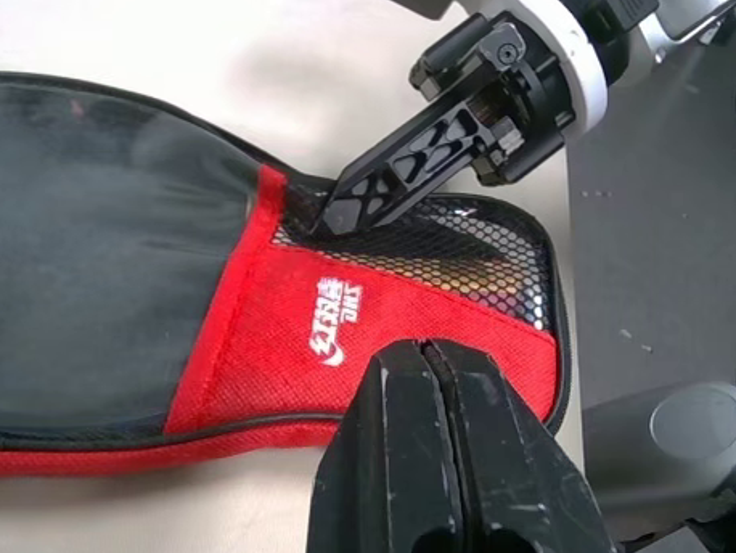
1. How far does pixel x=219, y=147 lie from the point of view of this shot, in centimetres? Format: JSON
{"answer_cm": 26.1}
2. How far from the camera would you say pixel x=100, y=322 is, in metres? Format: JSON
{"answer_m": 0.214}
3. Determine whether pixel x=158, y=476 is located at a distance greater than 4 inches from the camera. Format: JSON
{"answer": true}
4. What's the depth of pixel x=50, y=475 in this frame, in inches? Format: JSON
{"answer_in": 7.6}
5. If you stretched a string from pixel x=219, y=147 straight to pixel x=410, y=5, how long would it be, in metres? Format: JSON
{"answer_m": 0.094}
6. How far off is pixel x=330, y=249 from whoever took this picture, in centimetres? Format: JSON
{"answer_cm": 24.6}
